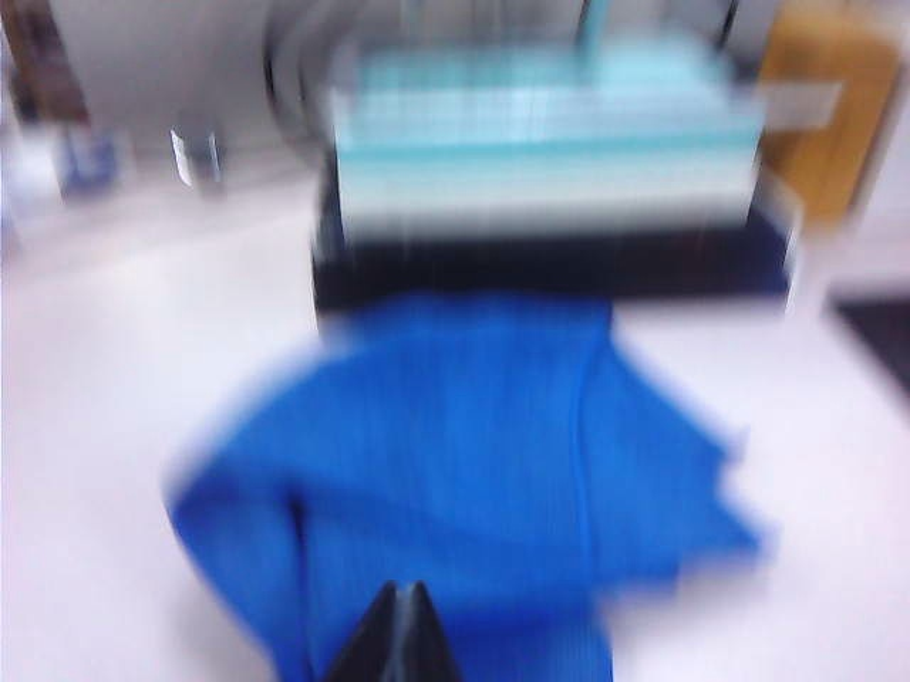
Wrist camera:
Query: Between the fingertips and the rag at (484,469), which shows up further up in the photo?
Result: In the photo, the rag at (484,469) appears further up.
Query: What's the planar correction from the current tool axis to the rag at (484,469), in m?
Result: You'd move 0.015 m right and 0.120 m down.
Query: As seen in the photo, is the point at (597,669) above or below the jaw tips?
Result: In the photo, the point at (597,669) is below the jaw tips.
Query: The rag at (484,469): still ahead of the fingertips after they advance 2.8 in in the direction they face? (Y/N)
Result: Y
